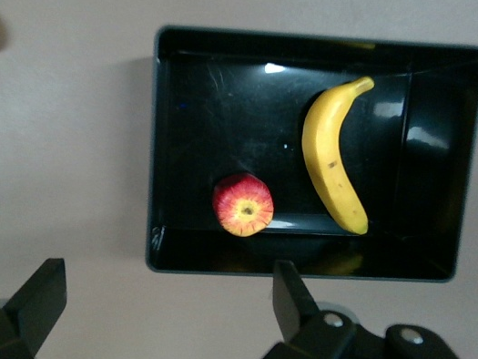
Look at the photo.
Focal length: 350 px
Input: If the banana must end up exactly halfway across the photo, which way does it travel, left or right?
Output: Left.
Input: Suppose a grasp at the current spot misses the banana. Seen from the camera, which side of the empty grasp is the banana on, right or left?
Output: Right.
